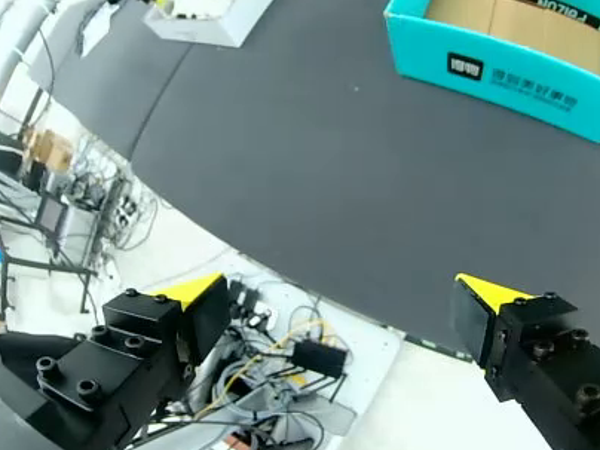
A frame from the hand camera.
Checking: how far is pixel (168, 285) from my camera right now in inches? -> 63.0
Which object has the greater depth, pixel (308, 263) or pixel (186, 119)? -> pixel (186, 119)
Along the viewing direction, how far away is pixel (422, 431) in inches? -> 40.5
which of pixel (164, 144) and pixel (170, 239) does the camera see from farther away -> pixel (170, 239)
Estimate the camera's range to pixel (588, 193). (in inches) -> 13.5
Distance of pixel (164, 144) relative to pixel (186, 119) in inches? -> 3.3
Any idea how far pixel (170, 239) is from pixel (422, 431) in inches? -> 60.5
